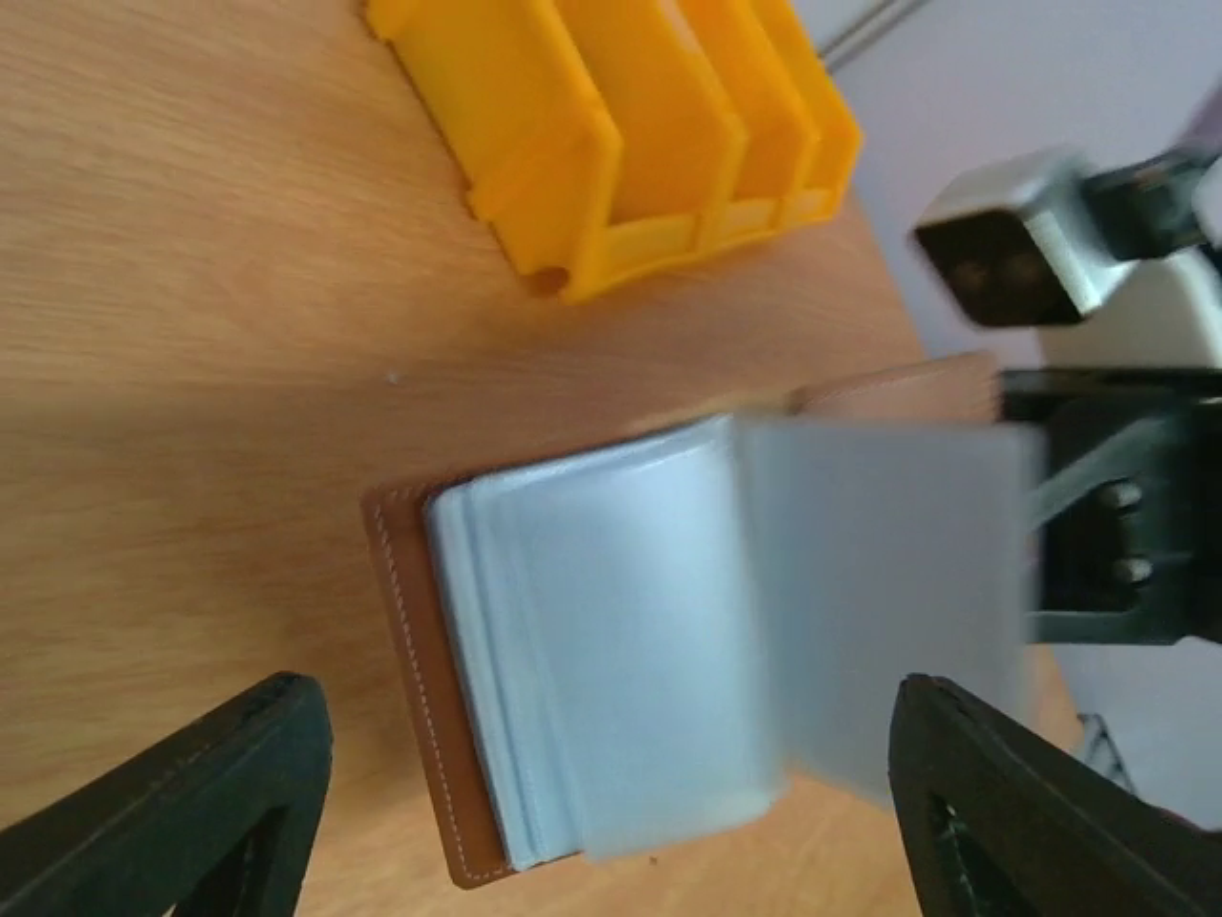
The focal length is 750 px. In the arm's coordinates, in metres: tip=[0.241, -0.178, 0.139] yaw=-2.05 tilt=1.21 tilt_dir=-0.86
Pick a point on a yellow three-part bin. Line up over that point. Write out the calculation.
Yellow three-part bin: pixel (669, 128)
Spot straight below the gripper: (215, 817)
Gap right in the picture ≈ 0.104 m
Gap up in the picture ≈ 0.319 m
Picture right, in the arm's axes = (cos(yaw), sin(yaw)) = (cos(-2.05), sin(-2.05)) = (-0.461, -0.887)
Picture up, in the arm's axes = (-sin(yaw), cos(yaw)) = (0.887, -0.461)
Move = gap right * picture right + gap up * picture up = 0.104 * (-0.461, -0.887) + 0.319 * (0.887, -0.461) = (0.235, -0.239) m
Goal = tip + move = (0.241, -0.178) + (0.235, -0.239) = (0.476, -0.417) m
Length of the move = sqrt(0.235^2 + (-0.239)^2) = 0.335 m
Lined up already (within 0.02 m)? 0.335 >= 0.02, so no
